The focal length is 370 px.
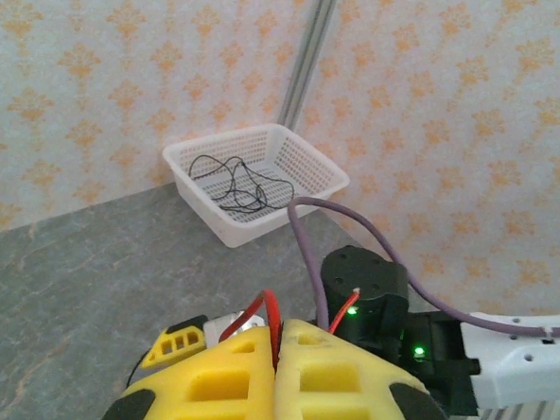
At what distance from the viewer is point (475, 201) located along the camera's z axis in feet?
2.301

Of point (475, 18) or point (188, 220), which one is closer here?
point (475, 18)

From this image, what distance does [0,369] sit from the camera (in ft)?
1.546

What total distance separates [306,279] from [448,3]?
55.3 centimetres

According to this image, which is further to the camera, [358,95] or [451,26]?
[358,95]

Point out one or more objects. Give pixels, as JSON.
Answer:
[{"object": "thin red cable", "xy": [273, 309]}]

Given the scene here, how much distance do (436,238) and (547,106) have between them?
0.314 meters

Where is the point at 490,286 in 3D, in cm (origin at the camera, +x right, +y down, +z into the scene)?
(41.2, 14.9, 72.8)

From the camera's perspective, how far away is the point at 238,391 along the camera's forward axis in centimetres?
7.2

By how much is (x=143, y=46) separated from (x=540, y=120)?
2.130 ft

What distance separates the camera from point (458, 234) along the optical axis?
0.744m

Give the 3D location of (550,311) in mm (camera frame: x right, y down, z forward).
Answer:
(484, 182, 667)

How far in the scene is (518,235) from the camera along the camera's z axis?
664 millimetres

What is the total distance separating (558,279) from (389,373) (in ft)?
2.436

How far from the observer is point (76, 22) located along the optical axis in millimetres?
504

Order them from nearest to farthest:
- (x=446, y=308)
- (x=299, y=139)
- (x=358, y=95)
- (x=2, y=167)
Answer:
(x=446, y=308) < (x=2, y=167) < (x=358, y=95) < (x=299, y=139)

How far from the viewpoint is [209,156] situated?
2.742 ft

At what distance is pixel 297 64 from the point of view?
86.0 centimetres
